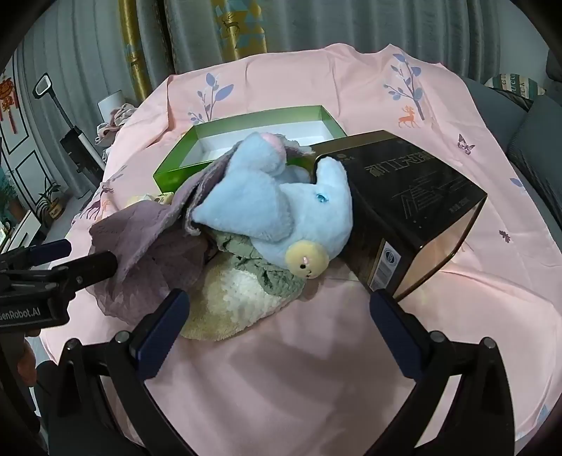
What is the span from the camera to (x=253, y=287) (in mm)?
166

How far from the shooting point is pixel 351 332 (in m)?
0.157

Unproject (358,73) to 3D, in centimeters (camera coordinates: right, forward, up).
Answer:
(20.5, 44.7, 42.5)

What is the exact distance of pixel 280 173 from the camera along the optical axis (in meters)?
0.135

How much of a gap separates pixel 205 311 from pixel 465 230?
0.248 m

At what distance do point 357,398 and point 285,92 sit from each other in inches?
24.53

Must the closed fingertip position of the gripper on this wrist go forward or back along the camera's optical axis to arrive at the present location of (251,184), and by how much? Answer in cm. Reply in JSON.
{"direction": "back", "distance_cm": 2.0}

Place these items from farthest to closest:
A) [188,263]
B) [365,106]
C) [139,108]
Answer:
[139,108]
[365,106]
[188,263]

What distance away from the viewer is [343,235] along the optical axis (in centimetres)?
13.4

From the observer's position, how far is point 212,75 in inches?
19.98

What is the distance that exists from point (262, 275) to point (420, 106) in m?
0.555

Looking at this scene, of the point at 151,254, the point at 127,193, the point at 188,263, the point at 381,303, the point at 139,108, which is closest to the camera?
the point at 381,303

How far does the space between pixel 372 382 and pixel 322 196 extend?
14.5cm

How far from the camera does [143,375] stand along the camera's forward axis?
5.2cm

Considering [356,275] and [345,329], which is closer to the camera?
[345,329]

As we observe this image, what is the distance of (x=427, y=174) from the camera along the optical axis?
144 mm

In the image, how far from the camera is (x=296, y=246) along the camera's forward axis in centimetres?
12.4

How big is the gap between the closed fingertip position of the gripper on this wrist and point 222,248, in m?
0.067

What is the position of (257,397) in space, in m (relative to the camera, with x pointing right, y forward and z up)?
(-0.019, 0.126, -0.127)

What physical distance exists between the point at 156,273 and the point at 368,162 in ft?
0.628

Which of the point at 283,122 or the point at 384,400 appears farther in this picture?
the point at 283,122

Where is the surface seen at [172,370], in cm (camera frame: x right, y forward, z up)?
(-9.6, 14.1, -12.4)

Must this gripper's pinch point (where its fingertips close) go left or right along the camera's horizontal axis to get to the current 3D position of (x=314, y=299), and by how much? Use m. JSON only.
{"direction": "right", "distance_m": 0.028}

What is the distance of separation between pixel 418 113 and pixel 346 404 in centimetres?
59.2

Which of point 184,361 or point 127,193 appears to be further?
point 127,193

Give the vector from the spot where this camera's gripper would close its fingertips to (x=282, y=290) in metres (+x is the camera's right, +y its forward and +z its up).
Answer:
(-0.001, 0.025, -0.008)

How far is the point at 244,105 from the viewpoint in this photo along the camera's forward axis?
20.74 inches
